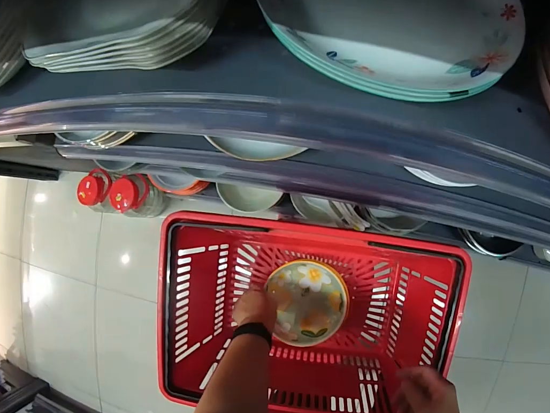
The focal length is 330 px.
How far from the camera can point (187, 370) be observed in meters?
0.529

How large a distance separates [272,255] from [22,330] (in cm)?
185.2

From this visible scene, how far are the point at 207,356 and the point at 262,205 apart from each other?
50.0cm

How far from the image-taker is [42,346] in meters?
1.422

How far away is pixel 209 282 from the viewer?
634mm

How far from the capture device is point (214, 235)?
25.31 inches

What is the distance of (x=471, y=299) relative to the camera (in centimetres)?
124.5

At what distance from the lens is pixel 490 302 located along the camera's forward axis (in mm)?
1164

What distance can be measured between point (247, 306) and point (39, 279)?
1.552 metres

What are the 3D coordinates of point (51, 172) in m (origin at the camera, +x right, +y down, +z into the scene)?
(-1.183, -0.227, 1.453)

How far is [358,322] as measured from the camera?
70.6cm

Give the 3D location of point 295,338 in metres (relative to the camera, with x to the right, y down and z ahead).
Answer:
(0.040, 0.274, 0.650)

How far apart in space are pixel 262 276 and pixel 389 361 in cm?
34.9

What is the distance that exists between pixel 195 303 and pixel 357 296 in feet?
1.181

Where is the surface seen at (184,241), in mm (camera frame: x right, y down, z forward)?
(-152, 56, 535)

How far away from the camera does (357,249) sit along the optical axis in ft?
2.295

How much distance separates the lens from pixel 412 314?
0.558 m
